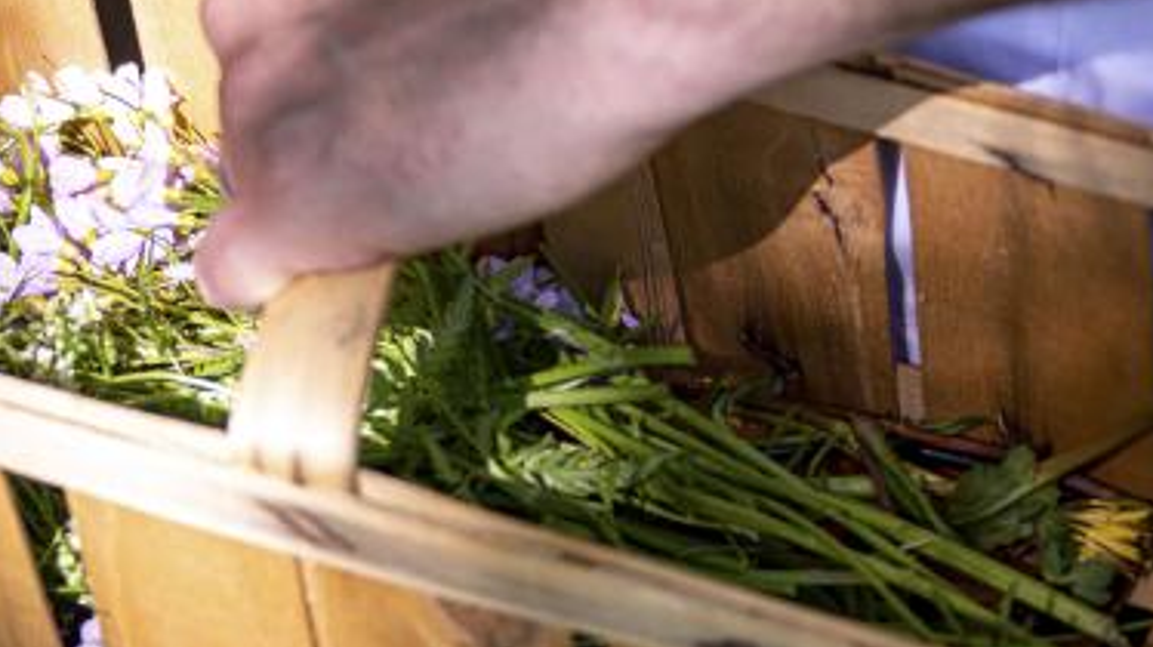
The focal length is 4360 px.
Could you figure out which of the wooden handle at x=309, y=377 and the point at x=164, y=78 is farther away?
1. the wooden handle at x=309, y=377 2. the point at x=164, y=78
2
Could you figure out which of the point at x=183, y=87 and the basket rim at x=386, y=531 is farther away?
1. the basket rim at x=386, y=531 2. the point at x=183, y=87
2
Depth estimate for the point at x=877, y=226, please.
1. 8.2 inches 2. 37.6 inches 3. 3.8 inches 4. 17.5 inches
2
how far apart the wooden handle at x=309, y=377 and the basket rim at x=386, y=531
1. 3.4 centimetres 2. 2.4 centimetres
1
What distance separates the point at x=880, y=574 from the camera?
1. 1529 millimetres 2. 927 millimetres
2
